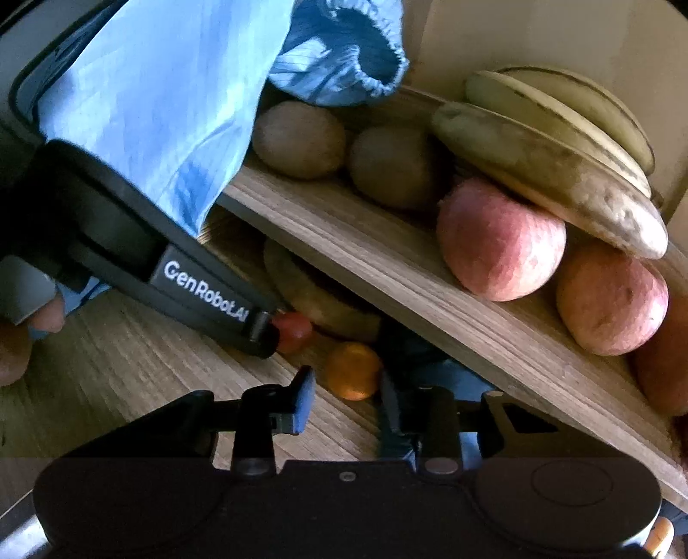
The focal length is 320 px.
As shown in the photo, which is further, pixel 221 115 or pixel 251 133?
pixel 251 133

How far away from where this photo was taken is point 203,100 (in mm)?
128

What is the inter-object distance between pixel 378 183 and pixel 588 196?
0.111 metres

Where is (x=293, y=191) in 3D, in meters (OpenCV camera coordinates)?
(-0.033, -0.063, 0.184)

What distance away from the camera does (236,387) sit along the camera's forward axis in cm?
16.5

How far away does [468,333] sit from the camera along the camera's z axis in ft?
0.440

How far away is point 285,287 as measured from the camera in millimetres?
197

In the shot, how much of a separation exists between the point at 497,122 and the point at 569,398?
4.94 inches

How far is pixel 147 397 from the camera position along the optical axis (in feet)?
0.480

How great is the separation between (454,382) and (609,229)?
96mm

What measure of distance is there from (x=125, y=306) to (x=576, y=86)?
30.5 cm

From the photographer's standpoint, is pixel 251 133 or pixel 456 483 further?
pixel 251 133

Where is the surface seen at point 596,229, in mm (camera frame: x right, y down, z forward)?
(97, -26, 96)

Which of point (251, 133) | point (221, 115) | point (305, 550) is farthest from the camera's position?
point (251, 133)

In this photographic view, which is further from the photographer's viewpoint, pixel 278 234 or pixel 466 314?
pixel 278 234

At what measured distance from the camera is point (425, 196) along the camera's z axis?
16.6cm

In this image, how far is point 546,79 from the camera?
117mm

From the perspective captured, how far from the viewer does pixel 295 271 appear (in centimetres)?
19.3

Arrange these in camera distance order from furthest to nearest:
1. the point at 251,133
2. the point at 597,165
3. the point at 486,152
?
1. the point at 251,133
2. the point at 486,152
3. the point at 597,165

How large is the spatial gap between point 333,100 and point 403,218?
3.28 inches

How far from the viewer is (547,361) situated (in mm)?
129

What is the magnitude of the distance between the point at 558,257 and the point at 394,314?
0.265 ft

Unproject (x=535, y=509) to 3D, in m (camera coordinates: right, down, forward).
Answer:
(0.032, 0.036, 0.039)
